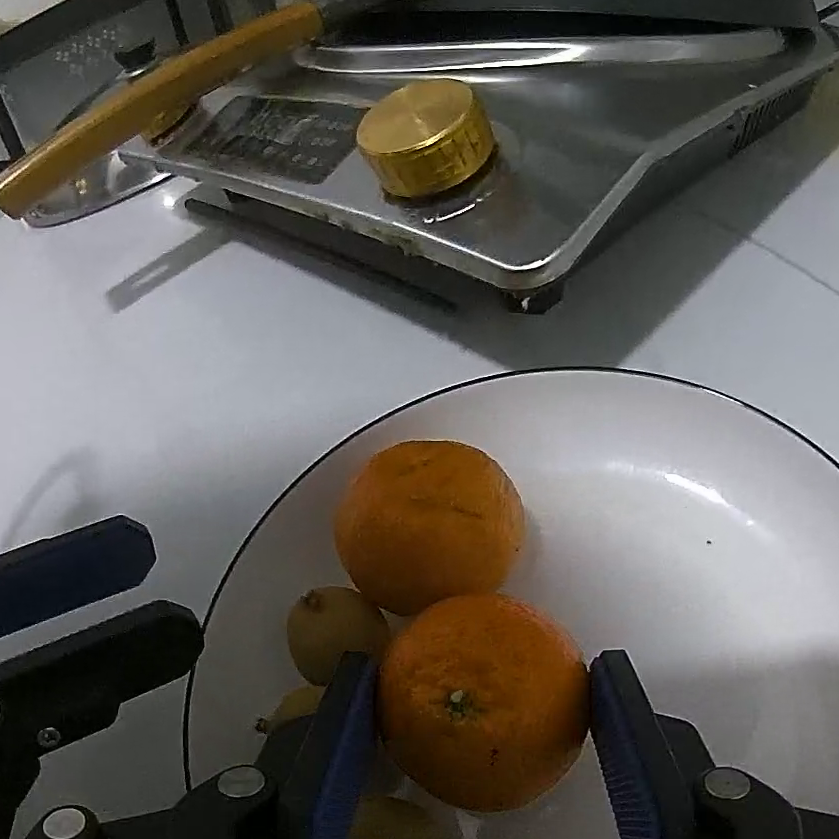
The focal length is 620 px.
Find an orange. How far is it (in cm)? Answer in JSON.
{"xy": [482, 682], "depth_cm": 10.5}
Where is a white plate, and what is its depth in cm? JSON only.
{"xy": [699, 538], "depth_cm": 16.1}
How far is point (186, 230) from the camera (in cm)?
32.7
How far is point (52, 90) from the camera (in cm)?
63.9
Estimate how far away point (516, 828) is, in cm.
12.7
